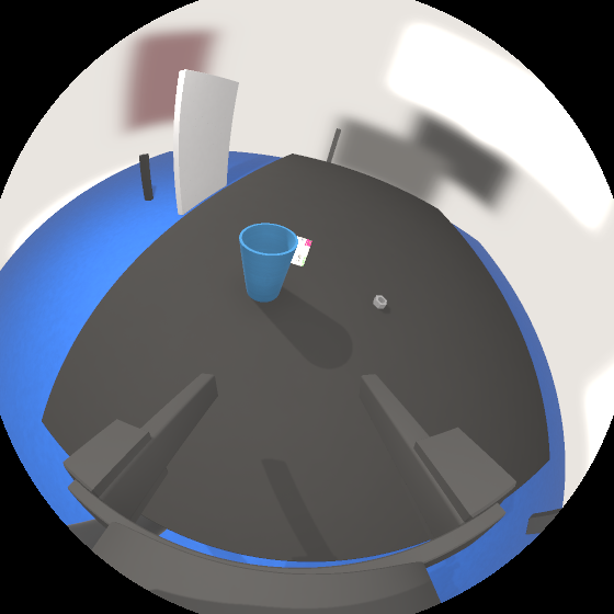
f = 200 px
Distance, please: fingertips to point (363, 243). 14.9 in from the fingertips.
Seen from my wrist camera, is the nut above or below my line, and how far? Approximately 2.1 in up.
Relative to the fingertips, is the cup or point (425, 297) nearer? The closer one is the cup.
